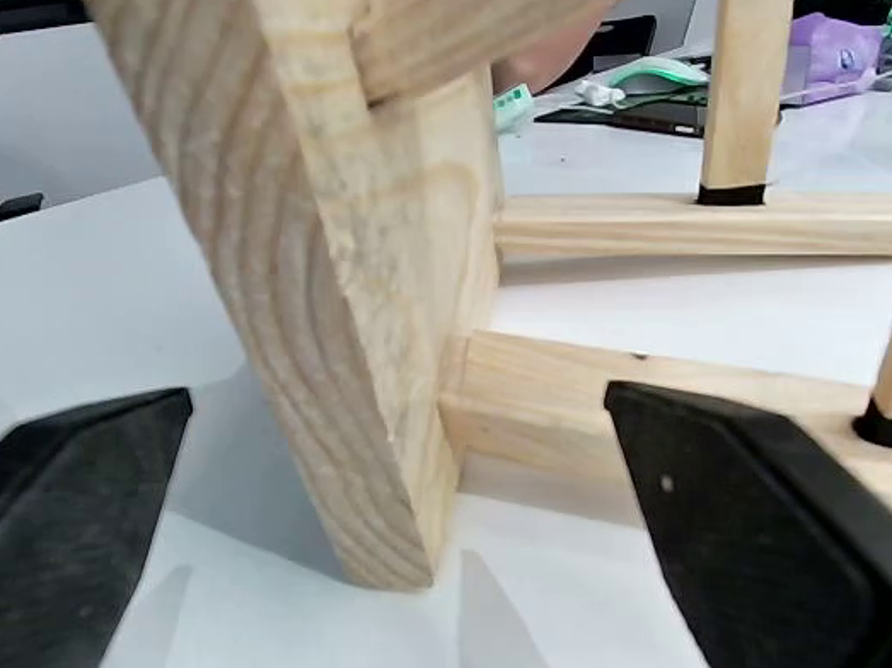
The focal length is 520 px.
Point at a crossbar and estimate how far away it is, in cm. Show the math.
Position in the image: (747, 67)
Edges: (711, 72), (784, 78)
Apparent size = sqrt((784 - 711)**2 + (78 - 72)**2) = 73 px
Physical size ~ 2.9 cm
Depth = focal length * physical size / apparent size = 520 * 2.9 / 73 = 20.7 cm
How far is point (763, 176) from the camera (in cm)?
23.5
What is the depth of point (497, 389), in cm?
14.2
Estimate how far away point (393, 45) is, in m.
0.086
